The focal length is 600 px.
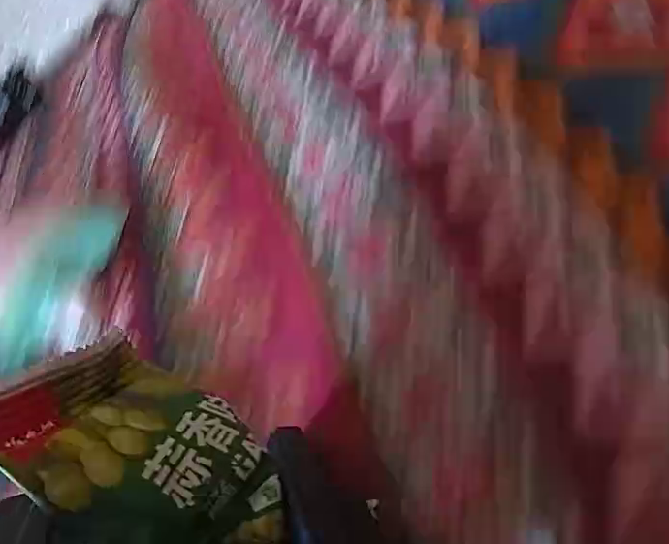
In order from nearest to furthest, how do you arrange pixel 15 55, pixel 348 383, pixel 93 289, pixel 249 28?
pixel 348 383 → pixel 93 289 → pixel 249 28 → pixel 15 55

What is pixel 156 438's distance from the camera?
0.298ft

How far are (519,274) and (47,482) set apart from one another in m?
0.088

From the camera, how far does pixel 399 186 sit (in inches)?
5.34

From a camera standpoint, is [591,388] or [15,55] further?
[15,55]

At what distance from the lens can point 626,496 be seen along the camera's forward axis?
0.075 metres

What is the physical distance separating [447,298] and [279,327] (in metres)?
0.041

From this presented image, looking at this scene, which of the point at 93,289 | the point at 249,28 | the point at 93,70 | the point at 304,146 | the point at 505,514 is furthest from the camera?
the point at 93,70

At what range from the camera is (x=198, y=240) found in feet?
0.562

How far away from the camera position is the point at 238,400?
12.9cm

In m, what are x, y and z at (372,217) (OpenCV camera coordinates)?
(0.009, -0.012, 0.135)

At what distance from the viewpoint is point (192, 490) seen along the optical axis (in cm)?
8.9

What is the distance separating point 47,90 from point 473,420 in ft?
1.383

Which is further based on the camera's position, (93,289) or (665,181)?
(93,289)

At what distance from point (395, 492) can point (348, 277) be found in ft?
0.159

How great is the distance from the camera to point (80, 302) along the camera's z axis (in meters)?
0.193

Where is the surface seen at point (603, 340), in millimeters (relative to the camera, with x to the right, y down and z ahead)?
(45, 10, 90)

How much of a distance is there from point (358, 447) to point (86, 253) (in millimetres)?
141

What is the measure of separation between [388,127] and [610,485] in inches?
4.01

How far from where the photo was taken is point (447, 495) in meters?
0.093

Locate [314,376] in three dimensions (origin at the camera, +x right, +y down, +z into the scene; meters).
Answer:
(-0.004, 0.021, 0.121)

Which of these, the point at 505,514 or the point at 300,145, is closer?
the point at 505,514

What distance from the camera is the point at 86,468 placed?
0.275 ft
